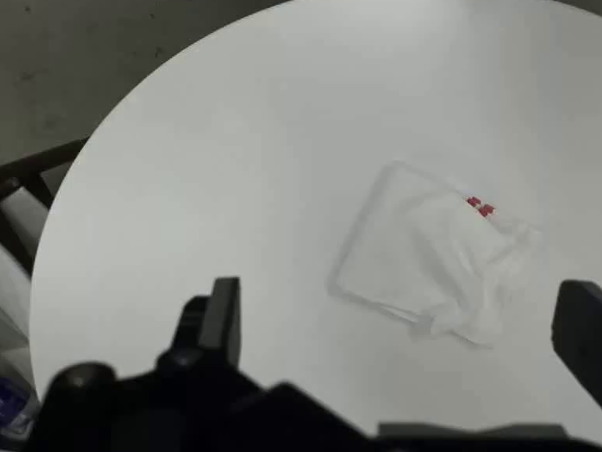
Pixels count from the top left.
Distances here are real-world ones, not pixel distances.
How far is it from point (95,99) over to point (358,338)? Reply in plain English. roughly 1079 mm
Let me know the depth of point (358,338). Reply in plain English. 655 mm from the camera.
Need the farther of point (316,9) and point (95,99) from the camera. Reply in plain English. Point (95,99) is the farther one.
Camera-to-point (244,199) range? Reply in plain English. Close to 633 mm.
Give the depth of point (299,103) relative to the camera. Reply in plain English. 593 mm or so.
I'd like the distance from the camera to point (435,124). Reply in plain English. Approximately 573 mm.
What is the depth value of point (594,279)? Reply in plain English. I'd estimate 584 mm.
